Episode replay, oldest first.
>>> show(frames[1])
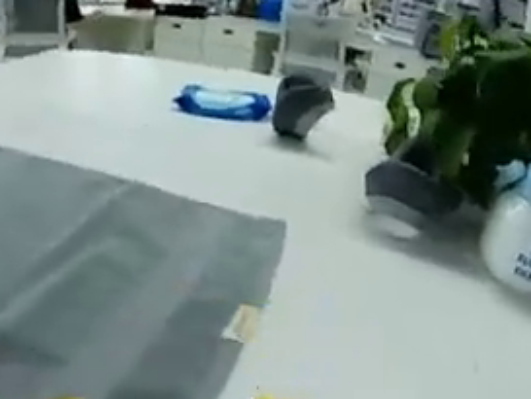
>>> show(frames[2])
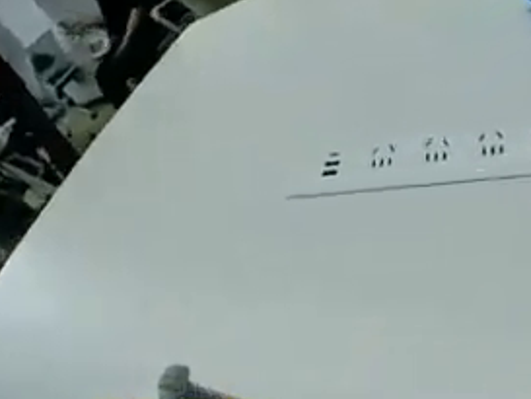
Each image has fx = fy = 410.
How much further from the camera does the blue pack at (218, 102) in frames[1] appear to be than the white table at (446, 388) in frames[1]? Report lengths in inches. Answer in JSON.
{"estimate_in": 18.2}

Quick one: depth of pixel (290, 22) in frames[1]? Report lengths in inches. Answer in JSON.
{"estimate_in": 105.7}

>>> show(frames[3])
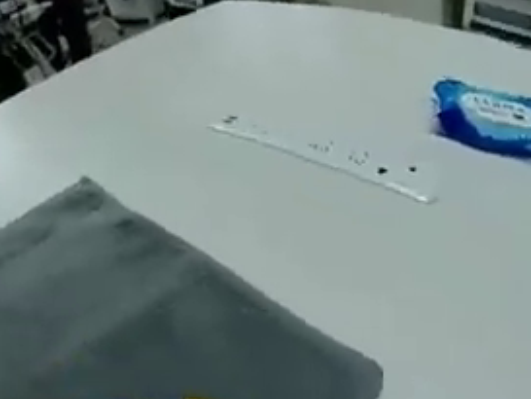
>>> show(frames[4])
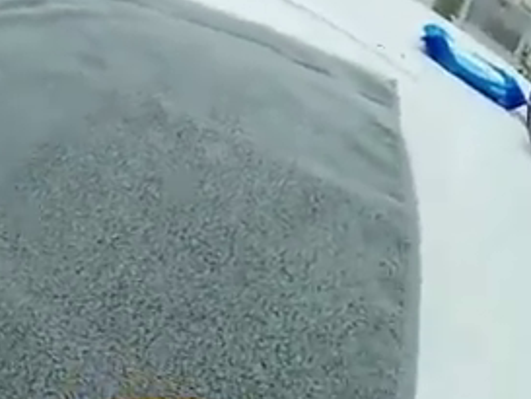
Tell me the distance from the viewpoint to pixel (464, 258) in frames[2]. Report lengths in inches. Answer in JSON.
{"estimate_in": 8.3}

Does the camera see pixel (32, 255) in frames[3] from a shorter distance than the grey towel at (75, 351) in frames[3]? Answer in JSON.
{"estimate": false}

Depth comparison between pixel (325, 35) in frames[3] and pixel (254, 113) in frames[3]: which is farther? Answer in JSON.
{"estimate": "pixel (325, 35) in frames[3]"}

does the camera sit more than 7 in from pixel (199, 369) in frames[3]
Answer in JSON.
{"estimate": true}

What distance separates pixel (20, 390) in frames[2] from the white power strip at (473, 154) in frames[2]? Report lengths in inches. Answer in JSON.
{"estimate_in": 16.7}

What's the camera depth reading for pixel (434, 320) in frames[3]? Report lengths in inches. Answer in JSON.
{"estimate_in": 10.5}

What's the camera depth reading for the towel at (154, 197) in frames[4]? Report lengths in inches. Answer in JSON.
{"estimate_in": 6.8}

